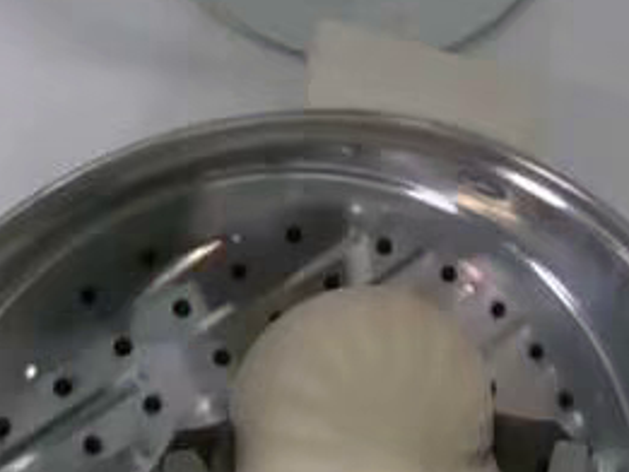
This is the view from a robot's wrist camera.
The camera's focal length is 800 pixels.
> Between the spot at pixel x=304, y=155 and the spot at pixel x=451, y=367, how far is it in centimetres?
8.2 centimeters.
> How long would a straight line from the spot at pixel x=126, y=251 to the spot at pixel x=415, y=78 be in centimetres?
11.4 centimeters.
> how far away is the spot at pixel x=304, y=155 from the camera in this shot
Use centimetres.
25.7 centimeters.
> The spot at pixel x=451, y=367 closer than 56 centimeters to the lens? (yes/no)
Yes.
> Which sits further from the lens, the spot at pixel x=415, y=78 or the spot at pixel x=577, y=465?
The spot at pixel x=415, y=78.
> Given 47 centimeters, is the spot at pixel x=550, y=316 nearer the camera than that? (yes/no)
Yes.
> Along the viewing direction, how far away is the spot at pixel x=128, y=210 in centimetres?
26.6 centimeters.
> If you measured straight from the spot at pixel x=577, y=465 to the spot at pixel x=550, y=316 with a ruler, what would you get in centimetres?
9.7 centimeters.
